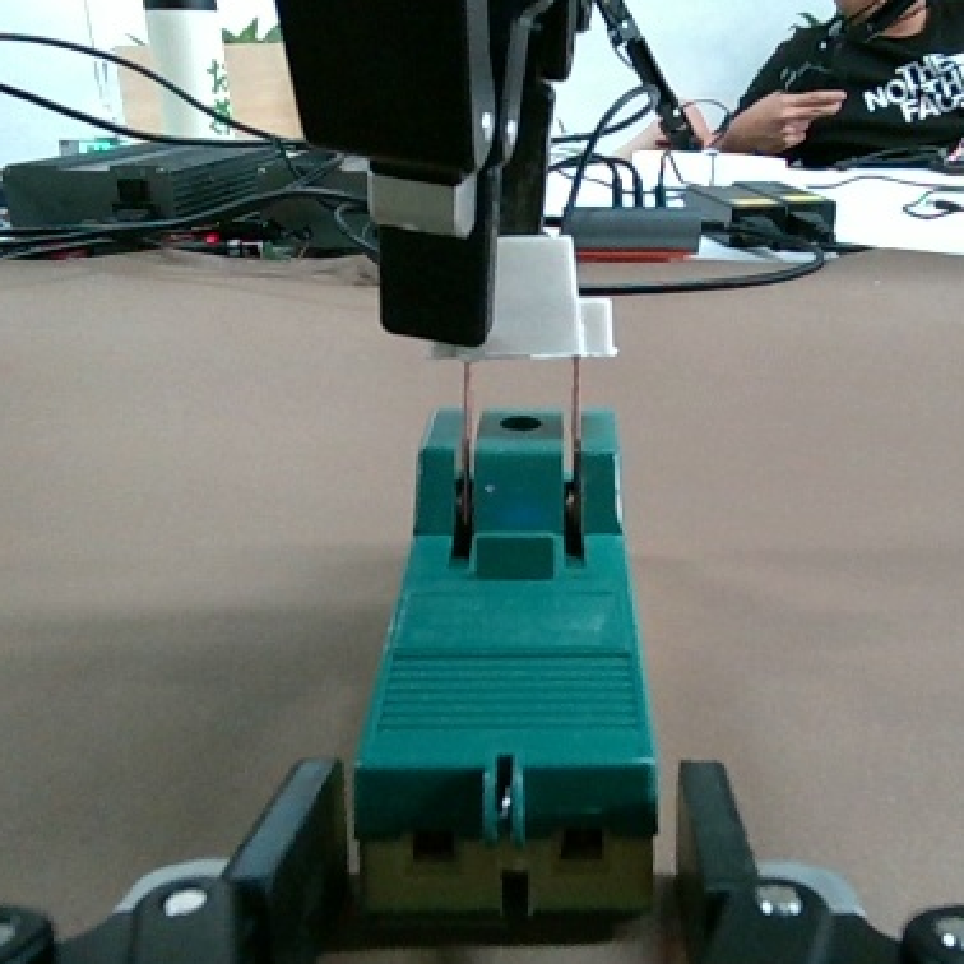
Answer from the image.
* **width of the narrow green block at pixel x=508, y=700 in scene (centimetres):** 4
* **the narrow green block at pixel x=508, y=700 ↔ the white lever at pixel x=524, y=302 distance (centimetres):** 10
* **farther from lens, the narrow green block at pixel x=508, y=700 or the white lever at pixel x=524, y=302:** white lever
